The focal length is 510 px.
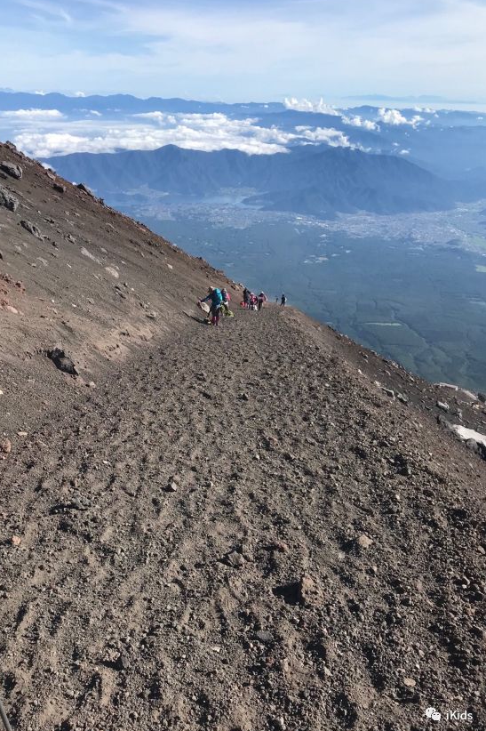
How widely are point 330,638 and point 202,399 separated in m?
8.39

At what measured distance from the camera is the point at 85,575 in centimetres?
715

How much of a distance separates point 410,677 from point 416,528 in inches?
135

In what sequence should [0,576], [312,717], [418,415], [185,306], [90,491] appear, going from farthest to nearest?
[185,306]
[418,415]
[90,491]
[0,576]
[312,717]

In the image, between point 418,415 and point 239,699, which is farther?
point 418,415

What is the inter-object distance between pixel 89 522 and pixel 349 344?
2239 centimetres

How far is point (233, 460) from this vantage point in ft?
36.9

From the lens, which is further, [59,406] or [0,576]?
[59,406]

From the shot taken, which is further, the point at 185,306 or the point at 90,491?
the point at 185,306

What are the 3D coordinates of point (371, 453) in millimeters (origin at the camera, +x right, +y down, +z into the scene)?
(3114, 2115, 12301)

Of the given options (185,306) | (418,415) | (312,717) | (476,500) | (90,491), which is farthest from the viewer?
(185,306)

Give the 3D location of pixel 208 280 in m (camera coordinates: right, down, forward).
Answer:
(-2.36, -5.78, 34.55)

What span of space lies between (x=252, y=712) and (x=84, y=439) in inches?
262

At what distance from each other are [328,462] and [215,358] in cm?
794

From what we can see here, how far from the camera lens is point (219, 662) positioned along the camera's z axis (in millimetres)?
6217

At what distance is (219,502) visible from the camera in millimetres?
9561

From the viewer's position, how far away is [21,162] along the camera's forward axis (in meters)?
34.4

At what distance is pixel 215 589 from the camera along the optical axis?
24.2 feet

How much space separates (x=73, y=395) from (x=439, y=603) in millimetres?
9450

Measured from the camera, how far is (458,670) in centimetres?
656

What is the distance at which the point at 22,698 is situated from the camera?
17.3 feet

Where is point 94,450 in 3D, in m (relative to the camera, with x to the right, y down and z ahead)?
(-3.07, 1.76, 10.51)

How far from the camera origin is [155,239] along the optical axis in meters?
37.2
